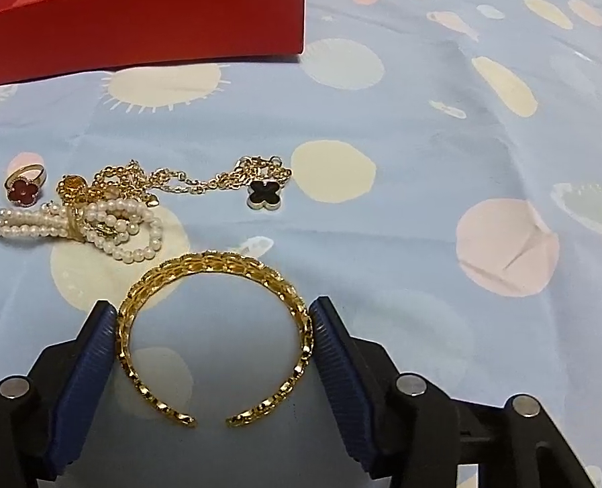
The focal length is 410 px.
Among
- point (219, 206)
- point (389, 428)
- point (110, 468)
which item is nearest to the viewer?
point (389, 428)

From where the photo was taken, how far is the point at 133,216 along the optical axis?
5.54 inches

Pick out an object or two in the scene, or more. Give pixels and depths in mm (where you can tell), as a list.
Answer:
- gold cuff bangle (213, 333)
- black clover pendant (265, 196): 156 mm
- planet-print cloth (512, 139): 186 mm

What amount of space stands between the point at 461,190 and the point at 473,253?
3.0 cm

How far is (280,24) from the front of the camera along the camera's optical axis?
0.599 ft

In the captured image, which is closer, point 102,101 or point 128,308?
point 128,308

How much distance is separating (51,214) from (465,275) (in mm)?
156

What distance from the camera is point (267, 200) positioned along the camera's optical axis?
0.510ft

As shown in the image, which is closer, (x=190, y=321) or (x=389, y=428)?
(x=389, y=428)

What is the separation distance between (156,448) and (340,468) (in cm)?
5.4

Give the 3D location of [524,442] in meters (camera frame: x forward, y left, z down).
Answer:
(0.064, -0.045, 0.038)

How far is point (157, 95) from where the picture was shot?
0.18 meters

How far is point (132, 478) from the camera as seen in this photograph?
0.10 m

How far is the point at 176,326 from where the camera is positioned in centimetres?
12.6

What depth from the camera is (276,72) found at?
200mm

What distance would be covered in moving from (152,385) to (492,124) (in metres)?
0.19

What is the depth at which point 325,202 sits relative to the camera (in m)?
0.16

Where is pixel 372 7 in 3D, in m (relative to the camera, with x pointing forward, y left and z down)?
(0.247, -0.056, -0.157)
